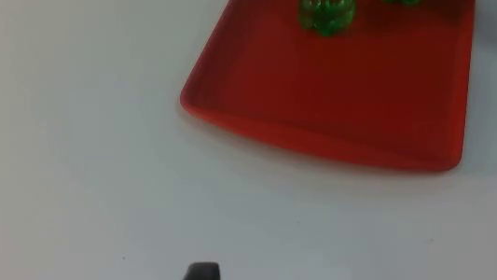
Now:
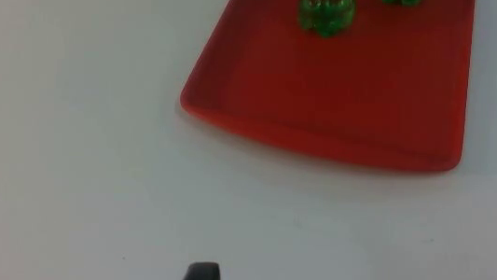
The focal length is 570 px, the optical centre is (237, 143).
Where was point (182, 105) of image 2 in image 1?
[182, 105]
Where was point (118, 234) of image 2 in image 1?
[119, 234]
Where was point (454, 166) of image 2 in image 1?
[455, 165]
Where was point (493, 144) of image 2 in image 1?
[494, 143]
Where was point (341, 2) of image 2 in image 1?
[342, 1]
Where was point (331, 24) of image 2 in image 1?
[331, 24]
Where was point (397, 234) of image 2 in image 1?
[398, 234]
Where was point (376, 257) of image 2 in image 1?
[377, 256]
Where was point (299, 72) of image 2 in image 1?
[300, 71]
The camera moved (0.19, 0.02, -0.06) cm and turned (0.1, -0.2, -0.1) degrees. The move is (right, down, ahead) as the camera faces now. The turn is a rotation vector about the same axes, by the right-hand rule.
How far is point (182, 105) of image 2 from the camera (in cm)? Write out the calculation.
Same point in image 1: (182, 105)
Lens distortion: small
Without the rotation = (182, 105) rotated by (-0.1, 0.2, 0.1) degrees = (184, 106)
Parallax in x = 184 - 182 = 2 px, too small to triangulate
Depth ≈ 52.4 cm
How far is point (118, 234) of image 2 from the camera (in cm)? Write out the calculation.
Same point in image 1: (119, 234)
Lens distortion: small
Without the rotation = (119, 234) rotated by (-0.1, 0.2, 0.1) degrees = (121, 235)
Parallax in x = 121 - 118 = 3 px, too small to triangulate
Depth ≈ 45.6 cm
